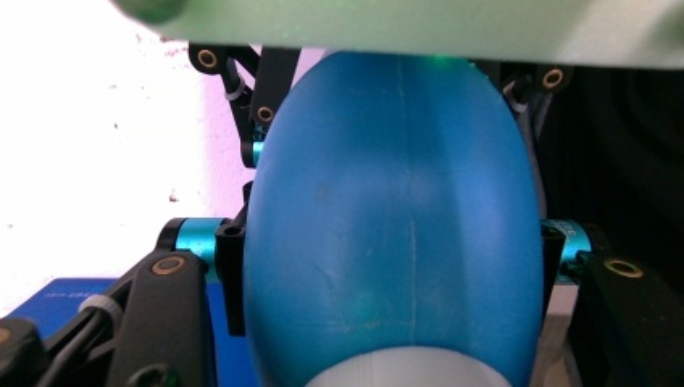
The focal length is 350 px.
**Estimate the camera's range to point (505, 229).
1: 6cm
2: 4cm**
1: 6cm

**What's the camera depth reading for point (634, 226)?
1: 20cm
2: 57cm
3: 98cm
4: 33cm**
4: 33cm

**What's the camera depth reading for point (538, 282)?
1: 11cm
2: 4cm
3: 7cm**
3: 7cm

